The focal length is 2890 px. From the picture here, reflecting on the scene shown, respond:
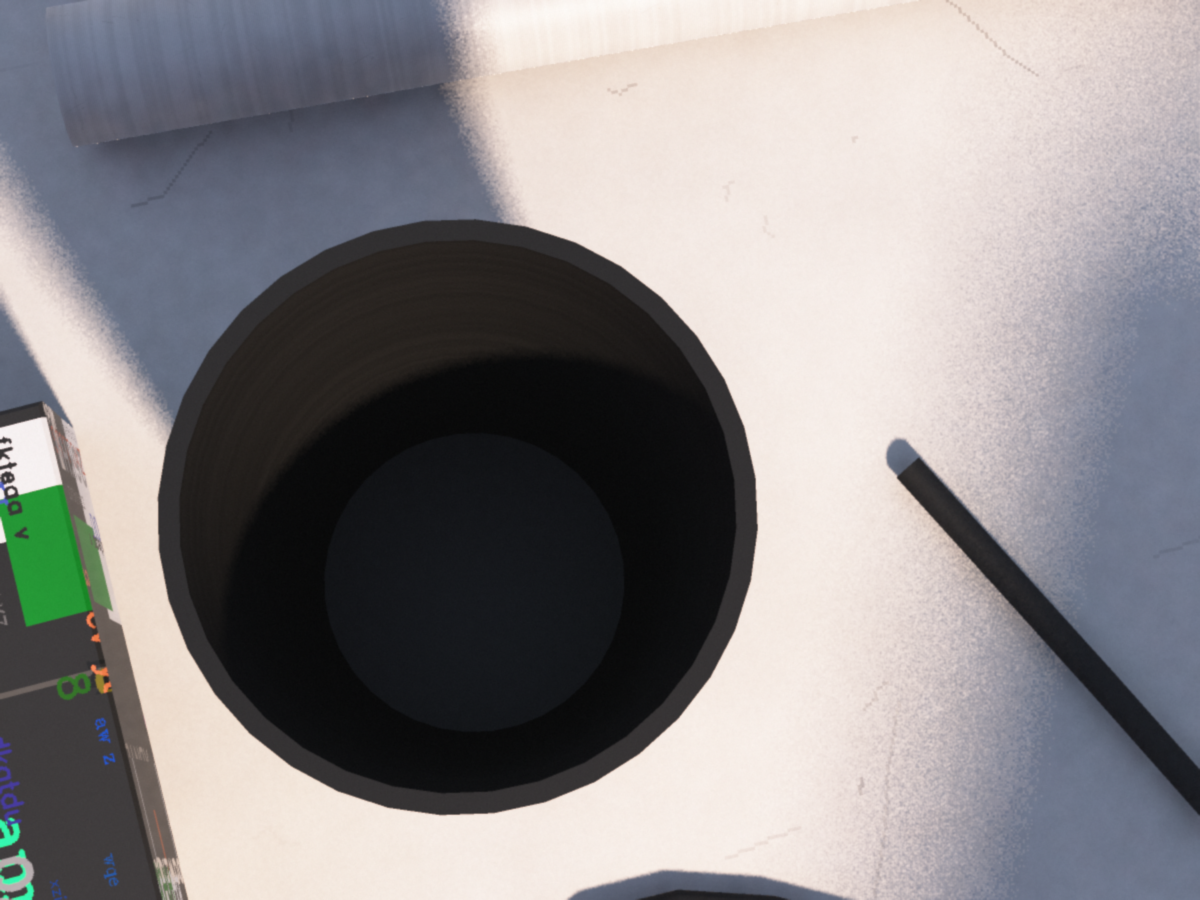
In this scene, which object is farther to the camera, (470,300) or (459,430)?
(459,430)

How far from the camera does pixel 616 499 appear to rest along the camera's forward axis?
493 millimetres

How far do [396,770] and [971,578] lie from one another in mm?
136

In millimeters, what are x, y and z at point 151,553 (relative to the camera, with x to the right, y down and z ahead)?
(-79, 18, 507)

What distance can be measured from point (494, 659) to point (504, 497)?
0.028 meters

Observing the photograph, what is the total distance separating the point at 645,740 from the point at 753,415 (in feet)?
0.416

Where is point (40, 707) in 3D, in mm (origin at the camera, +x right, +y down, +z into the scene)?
(-91, 42, 468)

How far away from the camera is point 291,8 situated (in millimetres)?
495

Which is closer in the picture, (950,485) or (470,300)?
(470,300)

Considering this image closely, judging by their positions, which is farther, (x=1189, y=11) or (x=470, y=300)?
(x=1189, y=11)

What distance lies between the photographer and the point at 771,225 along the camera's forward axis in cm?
51.8

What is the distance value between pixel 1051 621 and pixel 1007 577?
0.011m

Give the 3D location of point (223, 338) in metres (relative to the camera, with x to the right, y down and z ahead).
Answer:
(-0.053, -0.016, 0.403)

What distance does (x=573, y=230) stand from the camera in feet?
1.695

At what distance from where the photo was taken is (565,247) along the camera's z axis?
406 millimetres

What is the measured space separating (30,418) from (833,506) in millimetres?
141

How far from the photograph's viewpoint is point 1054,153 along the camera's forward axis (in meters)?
0.520

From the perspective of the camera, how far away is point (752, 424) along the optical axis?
0.513 metres

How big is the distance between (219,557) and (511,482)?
0.093m

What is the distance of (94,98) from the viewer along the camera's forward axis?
1.622ft

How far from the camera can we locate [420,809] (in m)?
0.395
